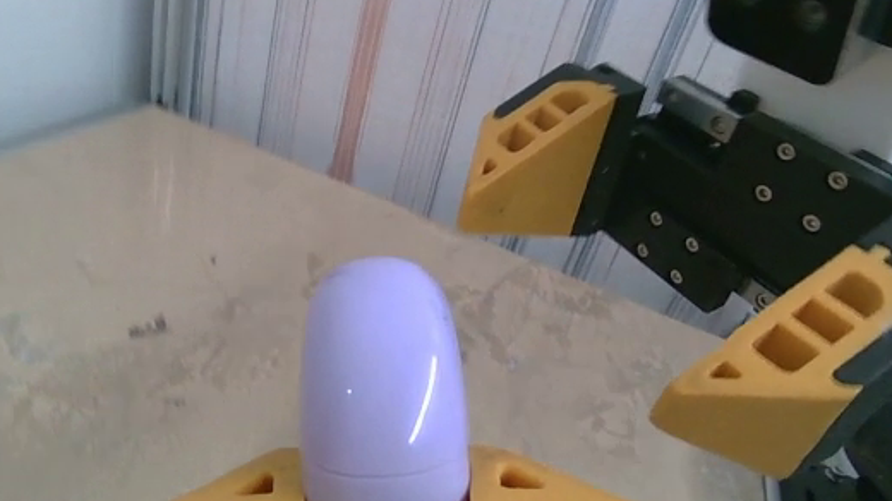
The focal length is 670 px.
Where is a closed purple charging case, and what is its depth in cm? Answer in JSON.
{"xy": [383, 414], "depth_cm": 7.2}
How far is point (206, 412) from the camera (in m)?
0.423
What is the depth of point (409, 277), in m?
0.085
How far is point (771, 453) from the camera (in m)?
0.155
